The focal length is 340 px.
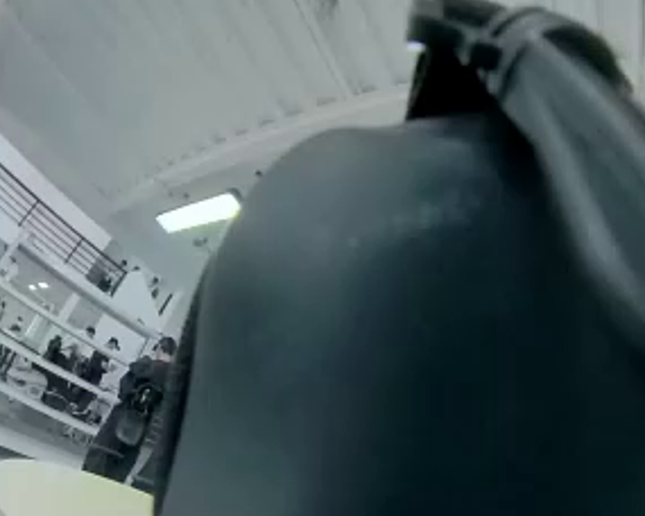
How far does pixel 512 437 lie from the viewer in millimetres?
68

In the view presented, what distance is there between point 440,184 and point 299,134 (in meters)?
2.072

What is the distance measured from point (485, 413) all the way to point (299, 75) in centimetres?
216.0

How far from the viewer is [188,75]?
2.231 meters

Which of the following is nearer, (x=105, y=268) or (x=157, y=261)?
(x=157, y=261)

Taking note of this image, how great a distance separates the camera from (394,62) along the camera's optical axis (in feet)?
5.431

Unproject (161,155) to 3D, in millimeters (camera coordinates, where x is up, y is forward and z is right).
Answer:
(912, 3010, -1390)

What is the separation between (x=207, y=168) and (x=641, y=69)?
264.4cm

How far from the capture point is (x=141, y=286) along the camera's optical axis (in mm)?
8844

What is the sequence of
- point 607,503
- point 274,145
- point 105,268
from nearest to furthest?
1. point 607,503
2. point 274,145
3. point 105,268

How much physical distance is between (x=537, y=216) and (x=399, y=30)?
1.808 m

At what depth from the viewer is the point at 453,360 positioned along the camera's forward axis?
80 mm

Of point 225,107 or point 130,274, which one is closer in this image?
point 225,107

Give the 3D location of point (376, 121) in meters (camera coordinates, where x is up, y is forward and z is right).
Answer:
(0.731, 1.809, 0.262)

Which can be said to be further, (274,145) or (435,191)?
(274,145)

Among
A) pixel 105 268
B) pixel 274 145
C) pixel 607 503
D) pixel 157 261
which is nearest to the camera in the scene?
pixel 607 503

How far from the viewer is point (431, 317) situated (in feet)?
0.282

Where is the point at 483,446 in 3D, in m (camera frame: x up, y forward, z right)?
(-0.046, 0.069, 0.039)

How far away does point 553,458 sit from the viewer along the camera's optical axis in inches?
2.51

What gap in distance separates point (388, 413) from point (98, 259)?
11055 mm

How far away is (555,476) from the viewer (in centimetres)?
6.2

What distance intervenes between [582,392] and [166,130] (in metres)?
3.155

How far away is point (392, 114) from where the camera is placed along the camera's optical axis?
5.719 ft
